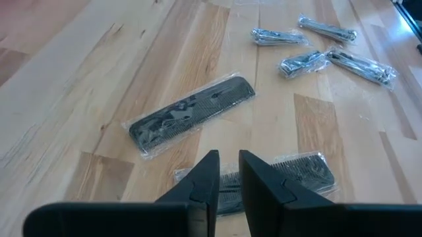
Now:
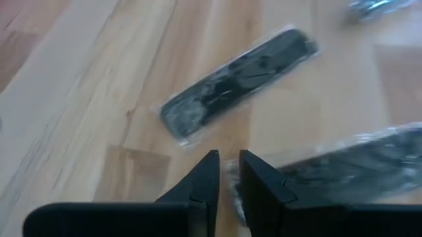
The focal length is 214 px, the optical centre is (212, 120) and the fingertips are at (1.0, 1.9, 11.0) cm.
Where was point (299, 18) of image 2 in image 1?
[245, 69]
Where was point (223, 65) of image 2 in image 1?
[184, 97]
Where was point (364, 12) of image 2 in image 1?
[290, 70]
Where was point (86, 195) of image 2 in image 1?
[58, 193]
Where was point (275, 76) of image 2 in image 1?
[223, 109]
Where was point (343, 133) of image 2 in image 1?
[267, 154]
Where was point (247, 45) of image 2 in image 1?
[205, 83]
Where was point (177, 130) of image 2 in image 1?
[142, 144]
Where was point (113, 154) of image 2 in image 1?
[85, 159]
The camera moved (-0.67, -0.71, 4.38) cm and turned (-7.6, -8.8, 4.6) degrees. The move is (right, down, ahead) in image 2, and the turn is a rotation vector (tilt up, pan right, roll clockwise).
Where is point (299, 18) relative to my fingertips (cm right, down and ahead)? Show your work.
Match in image 1: (245, 69)
Lens distortion: small
Without the rotation = (245, 69) rotated by (7.6, 8.8, -4.6) degrees = (276, 31)
Parallax in x = 276 - 299 = -23 px
Pixels from centre = 276 - 212 = 64 px
Depth = (focal length * move right - pixels from centre * move ahead) / parallax = (214 * (-0.67) - 64 * 4.38) / (-23) = (-143.38 - 280.32) / (-23) = -423.7 / (-23) = 18.4 cm
Right of the camera = (x - centre x) * depth / focal length = (299 - 212) * 18.4 / 214 = 7.5 cm
Down from the camera = (y - centre y) * depth / focal length = (18 - 120) * 18.4 / 214 = -8.8 cm
Offset = (right, down, depth) - fingertips = (7.5, -8.8, 18.4) - (1.0, 1.9, 11.0) = (6.5, -10.7, 7.4) cm
Between the fingers? no
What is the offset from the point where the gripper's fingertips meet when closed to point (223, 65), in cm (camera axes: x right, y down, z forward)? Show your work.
Match in image 1: (184, 97)
Lens distortion: small
Without the rotation = (184, 97) rotated by (7.6, 8.8, -4.6) degrees = (214, 69)
Parallax in x = 214 - 223 = -9 px, too small to triangulate
Depth by eye ≈ 15.8 cm
Right of the camera = (x - centre x) * depth / focal length = (223 - 212) * 15.8 / 214 = 0.8 cm
Down from the camera = (y - centre y) * depth / focal length = (65 - 120) * 15.8 / 214 = -4.1 cm
Offset = (right, down, depth) - fingertips = (0.8, -4.1, 15.8) - (1.0, 1.9, 11.0) = (-0.2, -6.0, 4.8) cm
Between the fingers? no
